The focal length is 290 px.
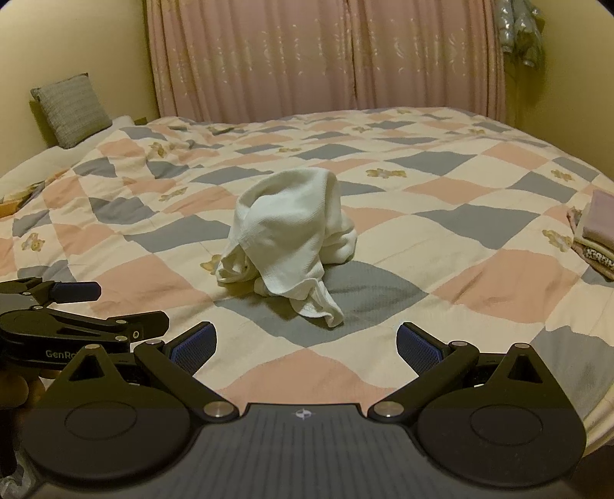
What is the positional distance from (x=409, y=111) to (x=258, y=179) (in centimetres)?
96.7

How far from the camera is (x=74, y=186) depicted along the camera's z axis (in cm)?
55.5

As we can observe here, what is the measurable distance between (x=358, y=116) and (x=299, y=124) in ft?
0.927

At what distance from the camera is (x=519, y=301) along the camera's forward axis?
242 millimetres

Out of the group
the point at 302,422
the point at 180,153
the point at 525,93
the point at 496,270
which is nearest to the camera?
the point at 302,422

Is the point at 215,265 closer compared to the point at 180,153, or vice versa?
the point at 215,265

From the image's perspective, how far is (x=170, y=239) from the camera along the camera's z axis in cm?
41.0

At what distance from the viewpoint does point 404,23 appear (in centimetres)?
132.7

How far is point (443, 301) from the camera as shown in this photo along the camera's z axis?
0.874 ft

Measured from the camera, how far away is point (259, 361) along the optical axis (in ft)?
0.770

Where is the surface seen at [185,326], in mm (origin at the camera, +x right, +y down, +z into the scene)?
(-129, 70, 281)

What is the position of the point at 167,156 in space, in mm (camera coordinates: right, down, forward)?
(-459, -345, 826)

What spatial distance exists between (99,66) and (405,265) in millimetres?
1959

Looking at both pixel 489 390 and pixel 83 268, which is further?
pixel 83 268

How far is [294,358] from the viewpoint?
231 millimetres

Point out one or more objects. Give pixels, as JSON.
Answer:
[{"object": "grey cushion", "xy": [73, 109]}]

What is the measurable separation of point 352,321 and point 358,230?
0.424 ft

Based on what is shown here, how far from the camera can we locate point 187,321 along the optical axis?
0.287 metres
